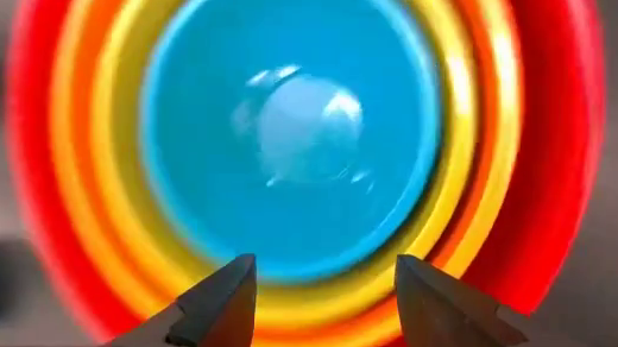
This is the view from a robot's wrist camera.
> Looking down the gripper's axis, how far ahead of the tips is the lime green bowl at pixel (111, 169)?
4.6 in along the approach axis.
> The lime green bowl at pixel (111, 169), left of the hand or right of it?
That's left.
